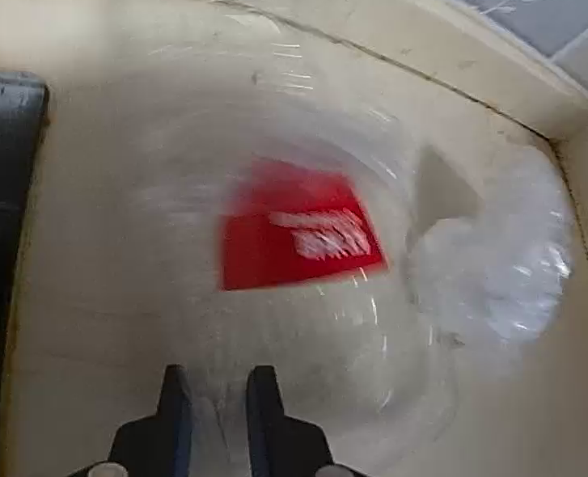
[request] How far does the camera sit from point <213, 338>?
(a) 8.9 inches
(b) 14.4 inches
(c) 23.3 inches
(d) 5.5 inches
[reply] (d)
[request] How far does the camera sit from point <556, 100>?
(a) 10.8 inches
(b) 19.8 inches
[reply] (a)
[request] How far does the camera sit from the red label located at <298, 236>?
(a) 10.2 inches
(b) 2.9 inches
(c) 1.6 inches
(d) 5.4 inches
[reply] (d)
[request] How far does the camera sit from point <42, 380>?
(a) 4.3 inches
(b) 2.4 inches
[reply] (a)
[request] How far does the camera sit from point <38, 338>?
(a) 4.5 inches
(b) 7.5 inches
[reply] (a)
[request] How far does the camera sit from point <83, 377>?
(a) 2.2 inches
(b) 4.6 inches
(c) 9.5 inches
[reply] (b)
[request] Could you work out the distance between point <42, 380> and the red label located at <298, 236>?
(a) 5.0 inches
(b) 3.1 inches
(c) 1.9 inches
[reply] (b)
